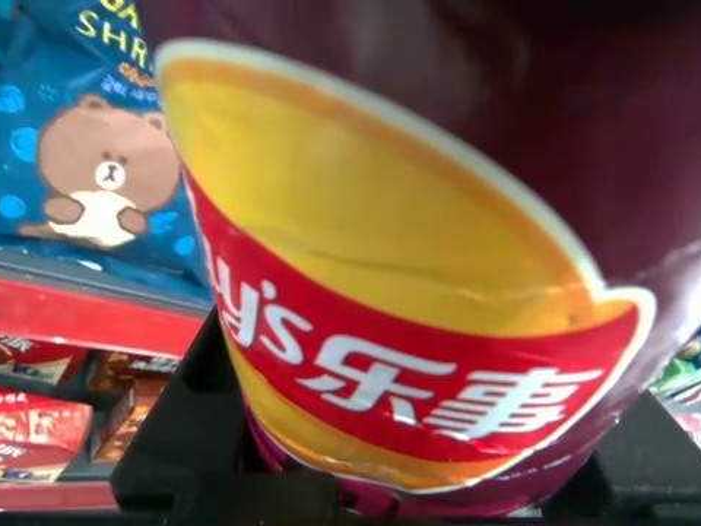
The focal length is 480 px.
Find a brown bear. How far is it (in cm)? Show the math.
Position in the image: (105, 152)
Opposite edges: (91, 244), (120, 108)
Size in the image = sqrt((120 - 91)^2 + (244 - 108)^2) = 139 px
Physical size ≈ 8.8 cm
Distance = focal length * physical size / size in the image = 480 * 8.8 / 139 = 30.4 cm
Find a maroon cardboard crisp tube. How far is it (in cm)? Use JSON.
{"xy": [501, 177], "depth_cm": 3.9}
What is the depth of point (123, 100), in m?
0.291
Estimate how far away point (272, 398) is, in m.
0.064
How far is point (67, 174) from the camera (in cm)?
28.6
